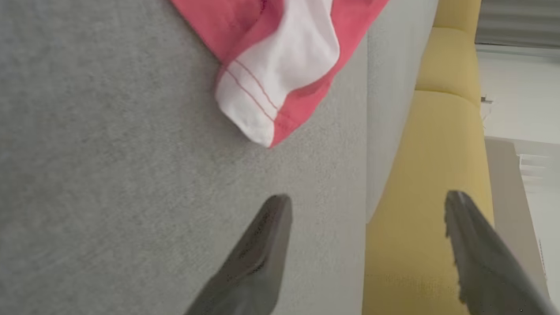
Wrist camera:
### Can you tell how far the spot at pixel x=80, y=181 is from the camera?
12.6 centimetres

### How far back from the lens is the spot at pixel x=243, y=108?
15.4 centimetres

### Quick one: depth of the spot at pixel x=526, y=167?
185.1 centimetres

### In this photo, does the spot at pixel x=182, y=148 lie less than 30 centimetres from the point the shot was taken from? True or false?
True

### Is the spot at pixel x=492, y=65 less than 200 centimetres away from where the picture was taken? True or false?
False

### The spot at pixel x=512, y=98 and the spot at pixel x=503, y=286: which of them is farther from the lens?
The spot at pixel x=512, y=98

